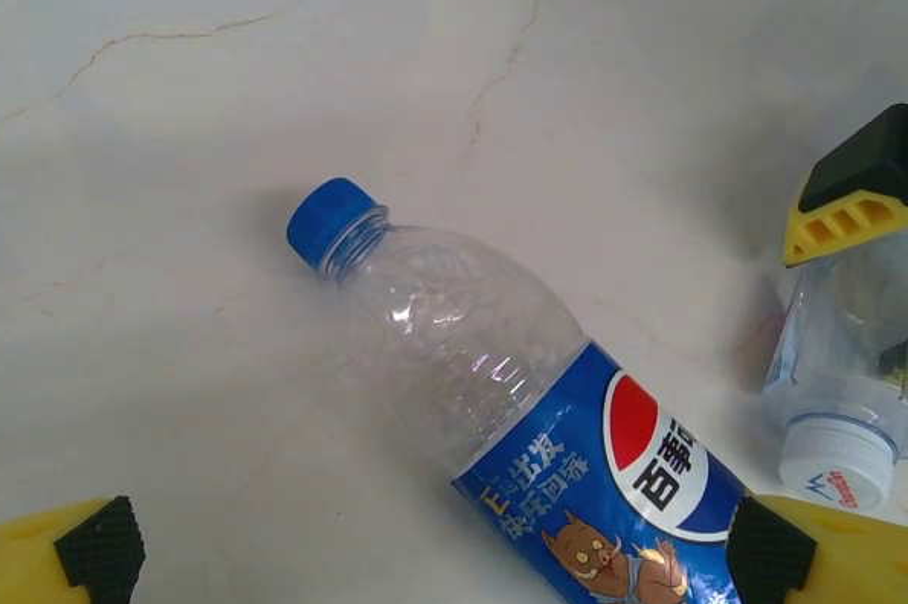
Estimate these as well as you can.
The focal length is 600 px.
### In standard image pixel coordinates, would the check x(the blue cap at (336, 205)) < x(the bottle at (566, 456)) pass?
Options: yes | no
yes

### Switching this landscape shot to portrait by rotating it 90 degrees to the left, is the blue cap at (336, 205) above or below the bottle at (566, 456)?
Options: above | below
below

